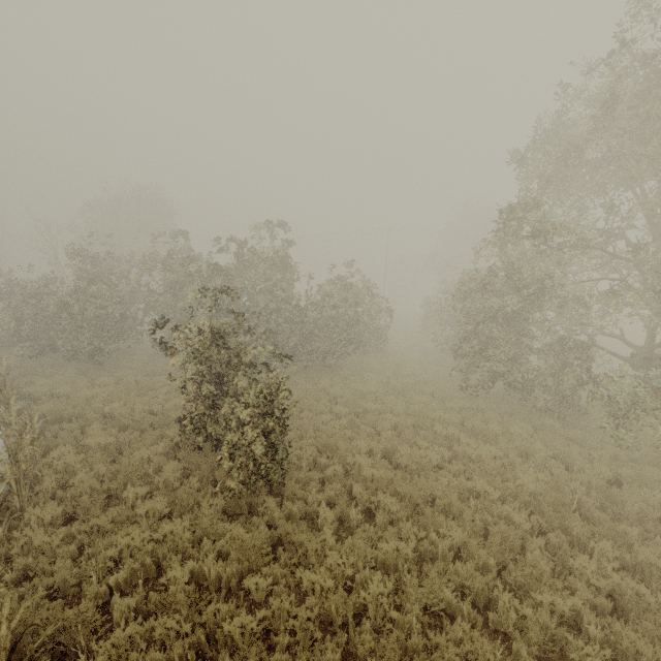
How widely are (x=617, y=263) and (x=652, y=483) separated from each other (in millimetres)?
9392

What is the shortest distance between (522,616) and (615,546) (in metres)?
2.48

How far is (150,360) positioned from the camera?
59.8ft

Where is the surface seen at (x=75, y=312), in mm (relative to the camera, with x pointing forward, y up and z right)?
(16781, 918, -12927)

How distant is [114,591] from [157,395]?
892 centimetres

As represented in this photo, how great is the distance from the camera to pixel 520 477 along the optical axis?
7836mm

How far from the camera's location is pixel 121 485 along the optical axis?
24.5 feet

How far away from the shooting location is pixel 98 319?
16.2 metres

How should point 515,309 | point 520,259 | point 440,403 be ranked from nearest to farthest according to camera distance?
point 520,259, point 515,309, point 440,403

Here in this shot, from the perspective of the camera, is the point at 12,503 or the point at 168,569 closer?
the point at 168,569

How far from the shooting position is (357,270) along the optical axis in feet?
60.6

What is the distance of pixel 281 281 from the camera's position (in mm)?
17781

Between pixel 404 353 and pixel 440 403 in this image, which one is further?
pixel 404 353

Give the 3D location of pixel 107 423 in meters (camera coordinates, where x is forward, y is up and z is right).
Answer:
(9.99, -2.83, -6.73)

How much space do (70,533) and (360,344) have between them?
1439 centimetres

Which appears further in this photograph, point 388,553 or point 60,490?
point 60,490

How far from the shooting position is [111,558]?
5.85 meters

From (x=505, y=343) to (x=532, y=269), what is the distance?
2780 millimetres

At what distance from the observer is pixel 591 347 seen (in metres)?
11.5

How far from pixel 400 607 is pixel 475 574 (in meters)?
1.38

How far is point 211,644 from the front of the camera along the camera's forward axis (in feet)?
14.7

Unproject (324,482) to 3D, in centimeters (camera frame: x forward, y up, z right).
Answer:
(823, -379, -14)

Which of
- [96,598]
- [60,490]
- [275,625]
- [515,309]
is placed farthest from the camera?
[515,309]
